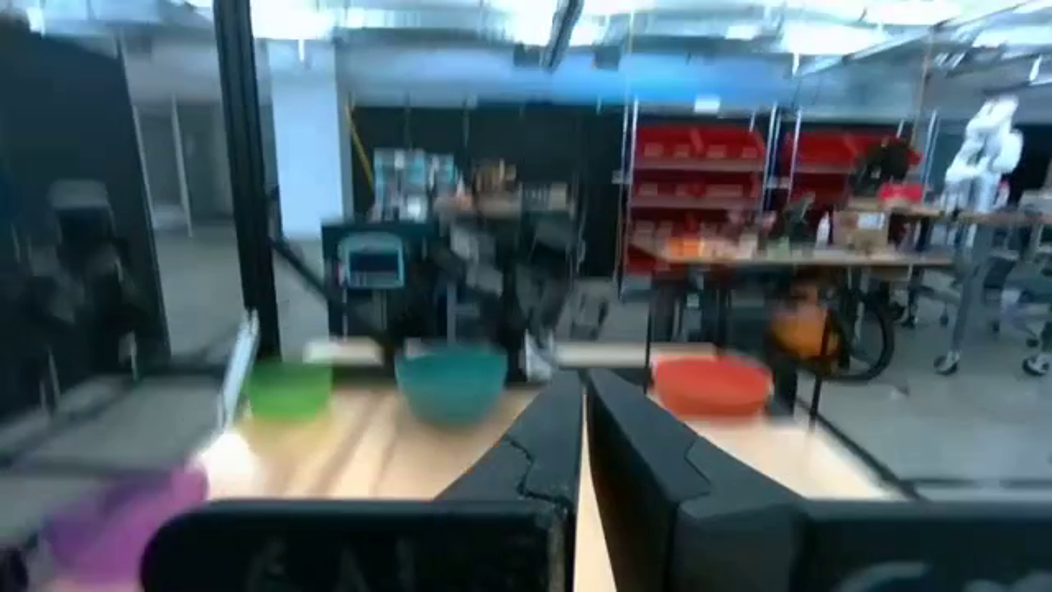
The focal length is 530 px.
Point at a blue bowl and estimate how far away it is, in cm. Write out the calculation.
Pixel: (444, 403)
Endpoints: (400, 385), (503, 385)
Size in the image = 503 − 400 = 103 px
Actual size ≈ 12.9 cm
Depth = focal length × actual size / size in the image = 530 × 12.9 / 103 = 66.4 cm
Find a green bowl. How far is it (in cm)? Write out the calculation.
Pixel: (286, 388)
Endpoints: (244, 389), (329, 394)
Size in the image = √((329 − 244)² + (394 − 389)²) = 85 px
Actual size ≈ 11.6 cm
Depth = focal length × actual size / size in the image = 530 × 11.6 / 85 = 72.3 cm
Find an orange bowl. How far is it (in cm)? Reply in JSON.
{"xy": [720, 375], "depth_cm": 72.6}
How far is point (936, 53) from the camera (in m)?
4.400
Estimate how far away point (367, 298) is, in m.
2.853
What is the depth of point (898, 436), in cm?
242.7
